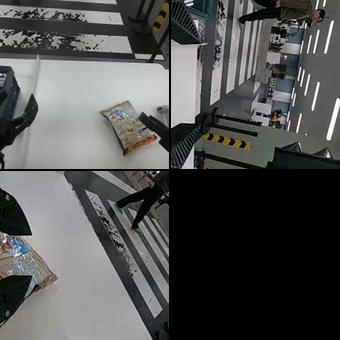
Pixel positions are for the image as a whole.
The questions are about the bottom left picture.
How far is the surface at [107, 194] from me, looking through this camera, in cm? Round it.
365 cm

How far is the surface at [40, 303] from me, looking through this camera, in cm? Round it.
34 cm

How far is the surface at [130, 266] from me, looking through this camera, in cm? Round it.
255 cm

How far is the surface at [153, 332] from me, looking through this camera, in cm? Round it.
202 cm

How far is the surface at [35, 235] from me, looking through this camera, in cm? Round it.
43 cm

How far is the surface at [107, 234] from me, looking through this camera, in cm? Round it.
258 cm

